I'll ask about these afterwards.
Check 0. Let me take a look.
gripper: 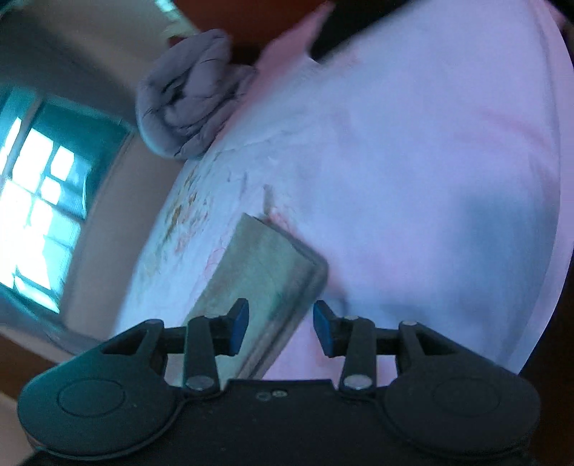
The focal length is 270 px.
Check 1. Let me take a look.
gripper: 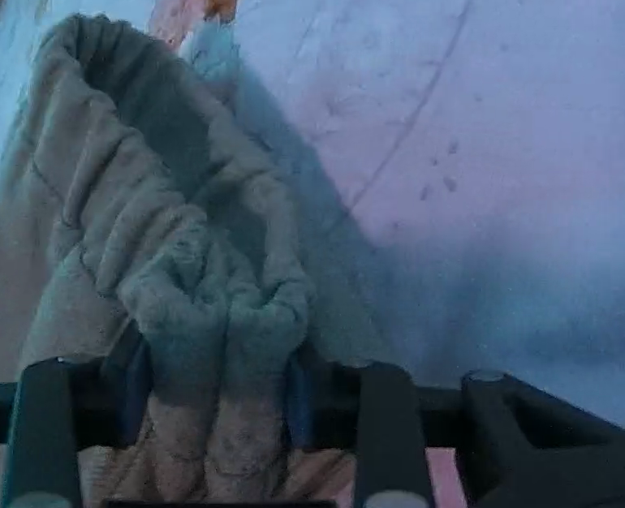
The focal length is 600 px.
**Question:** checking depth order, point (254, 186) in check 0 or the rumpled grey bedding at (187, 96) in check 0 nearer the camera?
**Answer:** Point (254, 186) in check 0.

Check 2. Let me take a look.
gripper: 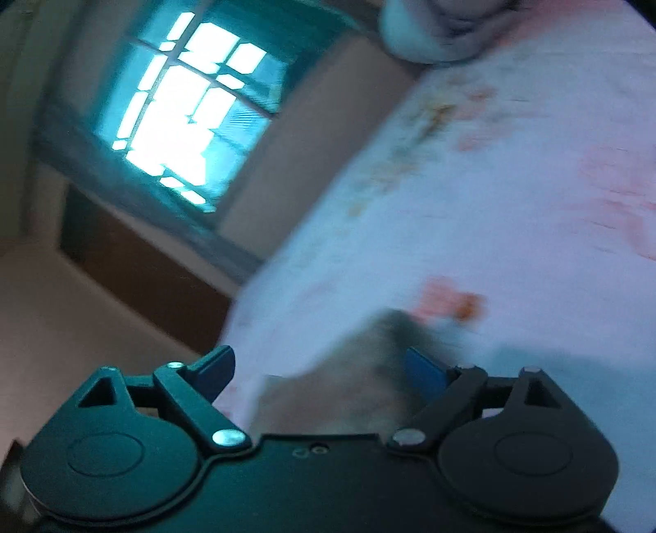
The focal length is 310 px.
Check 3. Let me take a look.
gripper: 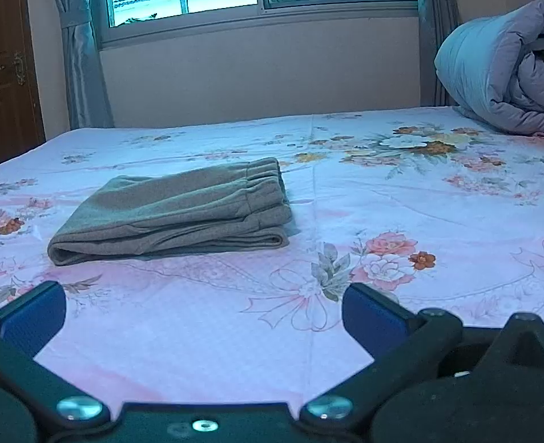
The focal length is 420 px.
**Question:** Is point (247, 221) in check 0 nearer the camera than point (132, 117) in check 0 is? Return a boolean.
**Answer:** True

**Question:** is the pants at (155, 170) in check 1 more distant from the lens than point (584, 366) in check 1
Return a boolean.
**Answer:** True

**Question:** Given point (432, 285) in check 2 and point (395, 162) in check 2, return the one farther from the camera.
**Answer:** Point (395, 162) in check 2.

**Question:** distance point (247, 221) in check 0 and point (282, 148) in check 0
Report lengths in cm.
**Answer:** 11.4 centimeters.

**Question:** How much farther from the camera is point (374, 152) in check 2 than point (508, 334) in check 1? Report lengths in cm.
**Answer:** 80.2 centimeters.

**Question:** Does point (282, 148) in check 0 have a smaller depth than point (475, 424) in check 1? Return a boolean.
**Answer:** False

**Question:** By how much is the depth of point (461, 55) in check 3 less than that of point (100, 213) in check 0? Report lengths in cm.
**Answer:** 43.9 centimeters.

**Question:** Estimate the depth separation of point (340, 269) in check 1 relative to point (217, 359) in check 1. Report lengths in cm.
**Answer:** 2.9 centimeters.

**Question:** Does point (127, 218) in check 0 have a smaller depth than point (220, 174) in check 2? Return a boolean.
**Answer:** True

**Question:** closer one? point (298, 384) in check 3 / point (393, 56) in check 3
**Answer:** Point (298, 384) in check 3.

